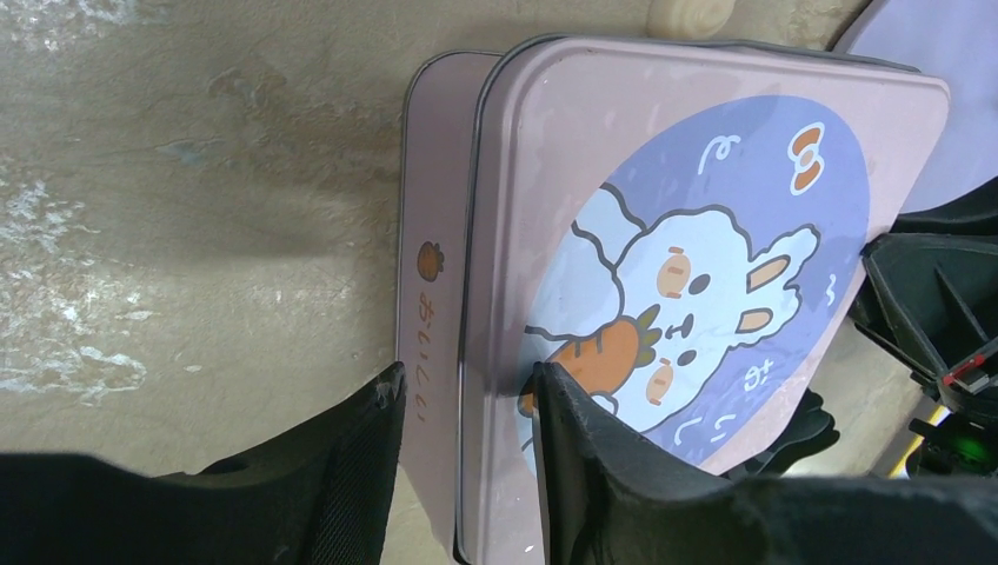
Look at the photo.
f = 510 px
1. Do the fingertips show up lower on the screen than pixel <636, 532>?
No
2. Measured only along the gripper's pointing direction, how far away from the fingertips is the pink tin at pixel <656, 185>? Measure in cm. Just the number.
3.2
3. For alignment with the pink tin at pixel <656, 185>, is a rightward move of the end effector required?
Yes
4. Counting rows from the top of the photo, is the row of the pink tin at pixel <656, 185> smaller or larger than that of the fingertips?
Smaller
